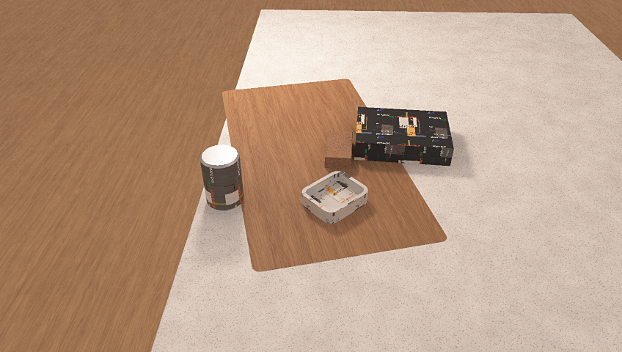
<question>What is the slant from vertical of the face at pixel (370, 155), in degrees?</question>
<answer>0</answer>
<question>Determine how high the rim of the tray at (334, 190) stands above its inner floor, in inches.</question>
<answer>0.8</answer>
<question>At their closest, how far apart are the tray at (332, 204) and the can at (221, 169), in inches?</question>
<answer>4.6</answer>
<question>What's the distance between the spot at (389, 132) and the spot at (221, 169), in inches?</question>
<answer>15.9</answer>
